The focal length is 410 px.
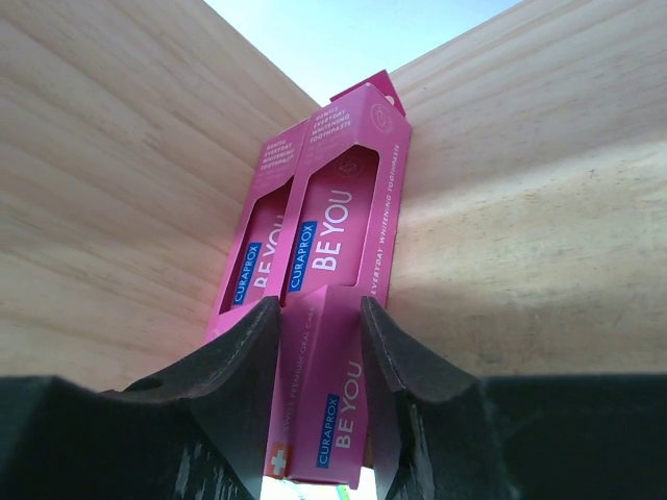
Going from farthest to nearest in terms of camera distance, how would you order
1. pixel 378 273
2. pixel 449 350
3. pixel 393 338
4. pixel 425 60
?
pixel 425 60
pixel 378 273
pixel 449 350
pixel 393 338

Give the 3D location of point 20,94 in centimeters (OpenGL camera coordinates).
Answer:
(-11.4, 5.7, -14.6)

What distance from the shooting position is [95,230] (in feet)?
0.519

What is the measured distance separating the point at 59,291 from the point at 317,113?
0.131 metres

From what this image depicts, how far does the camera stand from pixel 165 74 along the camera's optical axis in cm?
18.9

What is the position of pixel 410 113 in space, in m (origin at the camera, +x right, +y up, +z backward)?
(0.037, 0.069, -0.203)

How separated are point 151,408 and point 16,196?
13.6 centimetres

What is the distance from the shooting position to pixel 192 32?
0.202 meters

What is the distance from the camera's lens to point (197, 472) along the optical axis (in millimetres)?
64

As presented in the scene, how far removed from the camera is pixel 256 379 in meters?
0.103

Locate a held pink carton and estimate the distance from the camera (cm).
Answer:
[328, 407], 12.9 cm

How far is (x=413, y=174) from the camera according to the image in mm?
183

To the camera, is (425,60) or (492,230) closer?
(492,230)

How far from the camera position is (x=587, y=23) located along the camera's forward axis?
0.152 metres

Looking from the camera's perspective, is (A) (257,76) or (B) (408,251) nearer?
(B) (408,251)

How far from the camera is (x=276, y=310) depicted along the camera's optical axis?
0.437 feet

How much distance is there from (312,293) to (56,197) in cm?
10.2

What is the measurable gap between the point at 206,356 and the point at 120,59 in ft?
0.493
